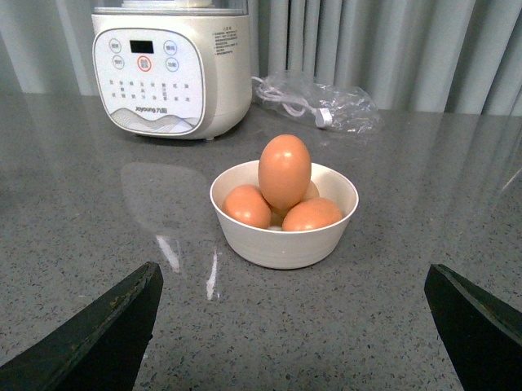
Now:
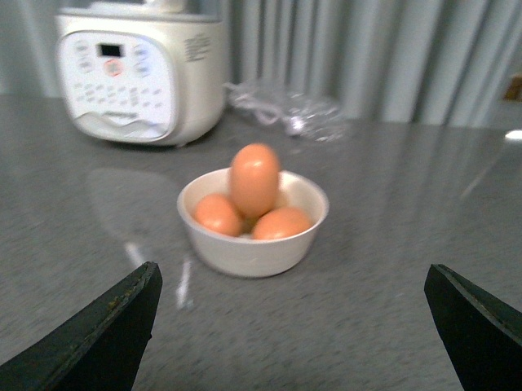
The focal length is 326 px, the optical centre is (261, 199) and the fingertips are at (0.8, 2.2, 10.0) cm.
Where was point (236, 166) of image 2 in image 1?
[266, 157]
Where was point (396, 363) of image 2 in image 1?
[433, 359]
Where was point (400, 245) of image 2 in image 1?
[435, 238]
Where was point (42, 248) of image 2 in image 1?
[80, 238]
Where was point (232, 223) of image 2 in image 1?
[262, 215]
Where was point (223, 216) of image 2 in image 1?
[252, 207]
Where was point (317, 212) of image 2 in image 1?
[349, 203]
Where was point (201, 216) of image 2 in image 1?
[231, 207]
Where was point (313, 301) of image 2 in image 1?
[345, 294]
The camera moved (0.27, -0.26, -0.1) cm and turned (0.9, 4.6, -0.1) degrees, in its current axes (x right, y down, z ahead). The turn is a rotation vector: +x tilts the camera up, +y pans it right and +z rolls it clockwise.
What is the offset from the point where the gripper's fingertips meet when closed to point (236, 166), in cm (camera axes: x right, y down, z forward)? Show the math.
In image 1: (266, 157)
Lens distortion: small
Without the rotation = (266, 157) rotated by (-0.9, -4.6, 0.1) degrees = (240, 162)
Shift in x = 240 − 236 = 4 px, too small to triangulate
Depth by eye ≈ 25.6 cm
Right of the camera = (x − centre x) × depth ÷ focal length = (236 − 261) × 25.6 ÷ 326 = -2.0 cm
Down from the camera = (y − centre y) × depth ÷ focal length = (166 − 199) × 25.6 ÷ 326 = -2.6 cm
From the fingertips = (right, down, depth) − fingertips = (-2.0, -2.6, 25.6) − (0.8, 2.2, 10.0) = (-2.8, -4.8, 15.6) cm
Between the fingers? no
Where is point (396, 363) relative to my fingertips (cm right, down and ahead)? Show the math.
In image 1: (433, 359)
Lens distortion: small
Without the rotation = (433, 359) rotated by (-0.9, -4.6, 0.1) degrees = (402, 359)
Shift in x = 402 − 396 = 6 px, too small to triangulate
Depth by eye ≈ 19.5 cm
Right of the camera ≈ 8.2 cm
Down from the camera ≈ 10.0 cm
From the fingertips = (right, down, depth) − fingertips = (8.2, 10.0, 19.5) − (0.8, 2.2, 10.0) = (7.4, 7.8, 9.5) cm
Between the fingers? no
